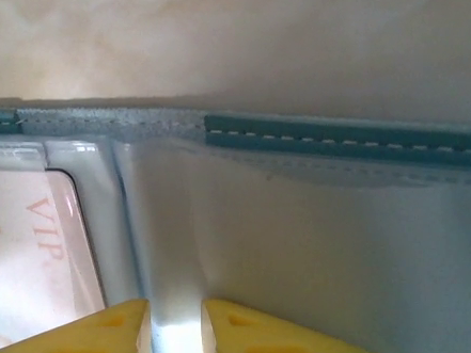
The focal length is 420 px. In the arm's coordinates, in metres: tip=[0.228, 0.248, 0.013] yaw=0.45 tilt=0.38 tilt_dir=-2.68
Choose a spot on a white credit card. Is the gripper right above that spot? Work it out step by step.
White credit card: pixel (15, 222)
Going straight down, the gripper lands at: (180, 314)
Offset right in the picture ≈ -0.037 m
Offset up in the picture ≈ 0.020 m
Picture right, in the arm's axes = (cos(yaw), sin(yaw)) = (cos(0.45), sin(0.45)) = (0.900, 0.435)
Picture up, in the arm's axes = (-sin(yaw), cos(yaw)) = (-0.435, 0.900)
Move = offset right × picture right + offset up × picture up = -0.037 × (0.900, 0.435) + 0.020 × (-0.435, 0.900) = (-0.042, 0.002) m
Goal = tip + move = (0.228, 0.248) + (-0.042, 0.002) = (0.186, 0.250) m
Length of the move = √((-0.042)² + 0.002²) = 0.042 m
Lined up (within 0.02 m)? 0.042 ≥ 0.02, so no
